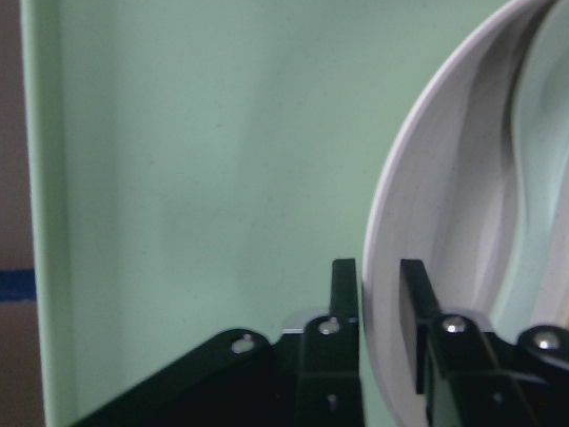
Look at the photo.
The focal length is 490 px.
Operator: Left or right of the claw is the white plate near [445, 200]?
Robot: right
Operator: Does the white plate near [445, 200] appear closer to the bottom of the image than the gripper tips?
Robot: no
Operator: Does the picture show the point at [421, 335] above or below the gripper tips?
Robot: below
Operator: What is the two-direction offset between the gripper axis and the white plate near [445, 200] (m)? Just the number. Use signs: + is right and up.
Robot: [0.022, 0.027]
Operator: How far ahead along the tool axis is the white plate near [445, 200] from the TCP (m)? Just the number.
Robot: 0.013
